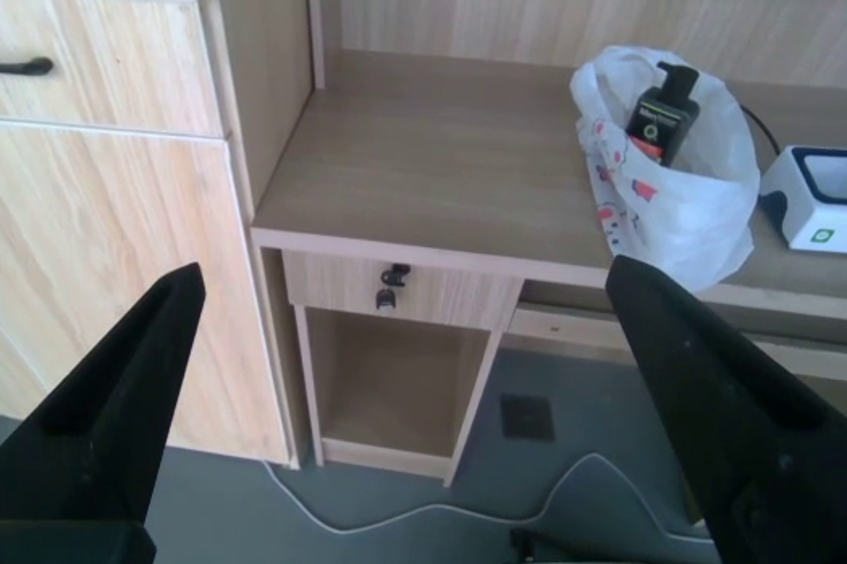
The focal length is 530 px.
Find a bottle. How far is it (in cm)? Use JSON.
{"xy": [665, 113], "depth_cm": 55.0}
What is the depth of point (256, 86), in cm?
51.3
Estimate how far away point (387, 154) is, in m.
0.634
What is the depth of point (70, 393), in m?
0.088
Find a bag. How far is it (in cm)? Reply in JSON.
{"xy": [674, 212], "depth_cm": 43.7}
